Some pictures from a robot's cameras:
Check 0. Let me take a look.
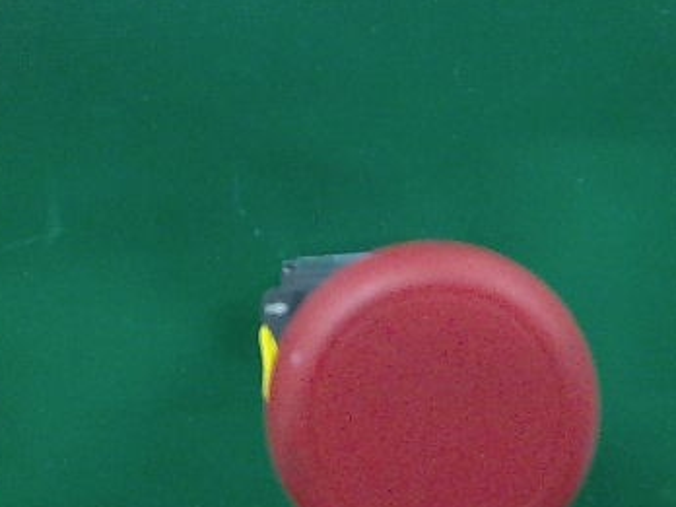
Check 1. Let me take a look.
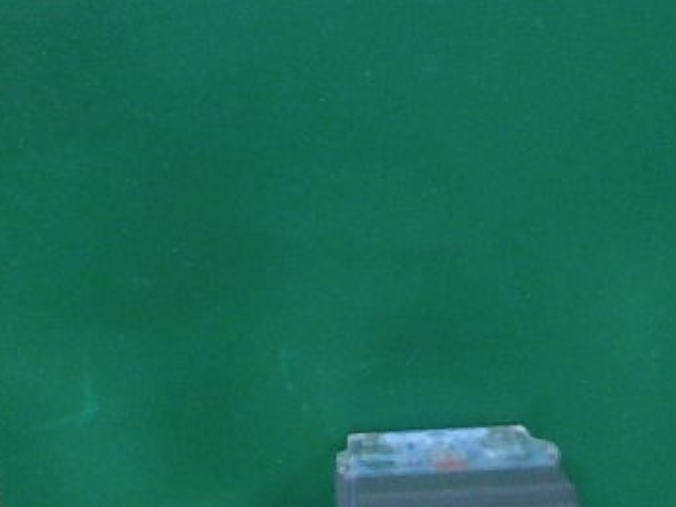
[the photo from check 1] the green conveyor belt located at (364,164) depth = 16 cm.
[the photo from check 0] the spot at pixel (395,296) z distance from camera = 13 cm.
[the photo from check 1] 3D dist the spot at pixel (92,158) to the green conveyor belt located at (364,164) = 5 cm.
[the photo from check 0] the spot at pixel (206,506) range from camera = 17 cm.
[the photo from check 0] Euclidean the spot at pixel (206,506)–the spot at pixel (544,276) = 8 cm.
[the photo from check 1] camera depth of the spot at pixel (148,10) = 15 cm.
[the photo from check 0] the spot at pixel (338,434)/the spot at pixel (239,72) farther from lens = The spot at pixel (239,72).
